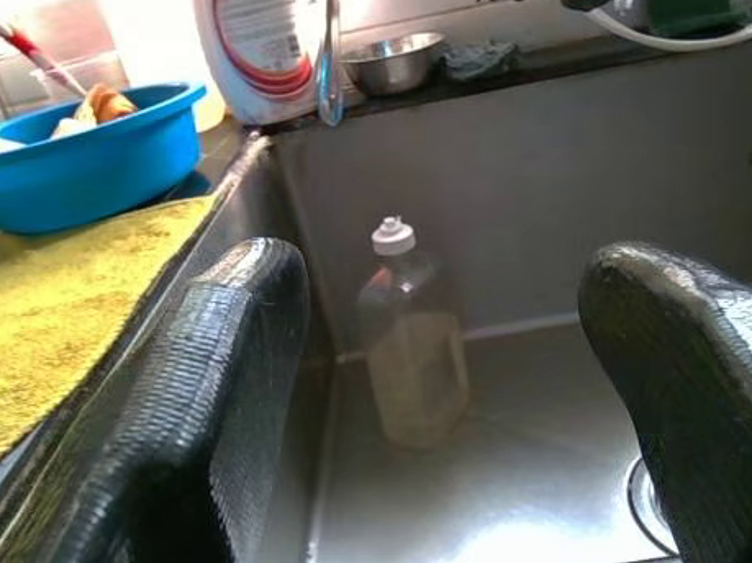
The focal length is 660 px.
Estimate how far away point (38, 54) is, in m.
0.494
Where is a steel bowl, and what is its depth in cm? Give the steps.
Pixel: (390, 67)
Edges: (349, 76), (442, 56)
Apparent span = sqrt((442 - 349)^2 + (76 - 56)^2) = 95 px
Physical span: about 7.1 cm
Distance = focal length * physical span / apparent span = 660 * 7.1 / 95 = 49.3 cm
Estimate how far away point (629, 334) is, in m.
0.089
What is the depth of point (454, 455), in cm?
46.4
